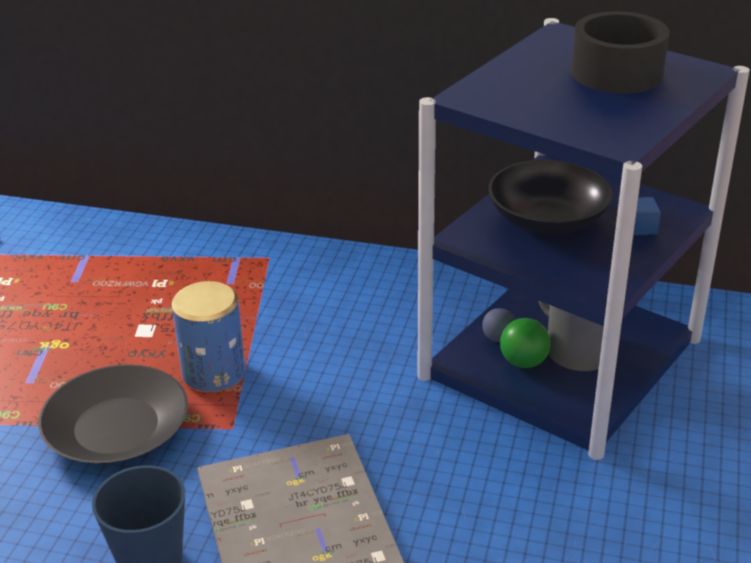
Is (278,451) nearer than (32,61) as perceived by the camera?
Yes

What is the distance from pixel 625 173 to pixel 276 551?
1.597 ft

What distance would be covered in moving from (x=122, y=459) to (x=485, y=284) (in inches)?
20.87

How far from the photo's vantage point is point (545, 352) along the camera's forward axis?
1319 mm

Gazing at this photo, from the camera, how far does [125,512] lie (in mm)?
1132

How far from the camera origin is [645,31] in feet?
3.95

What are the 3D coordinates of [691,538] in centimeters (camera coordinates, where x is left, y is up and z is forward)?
(-31.1, -25.3, 115.1)

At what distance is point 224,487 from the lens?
1203 millimetres

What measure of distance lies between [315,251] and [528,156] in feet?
1.03

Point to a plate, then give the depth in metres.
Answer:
(113, 413), 1.309 metres

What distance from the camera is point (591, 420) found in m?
1.27

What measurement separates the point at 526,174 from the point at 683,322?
29.2 centimetres

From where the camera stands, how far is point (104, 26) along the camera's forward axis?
5.336 ft

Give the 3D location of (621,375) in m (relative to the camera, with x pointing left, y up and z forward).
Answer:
(-0.279, -0.107, 1.329)

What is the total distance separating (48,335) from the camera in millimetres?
1436

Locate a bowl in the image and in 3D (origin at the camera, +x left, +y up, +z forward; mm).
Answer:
(549,196), at (-196, 96, 1320)

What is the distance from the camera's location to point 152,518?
3.758 feet

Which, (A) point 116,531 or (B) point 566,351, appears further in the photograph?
(B) point 566,351
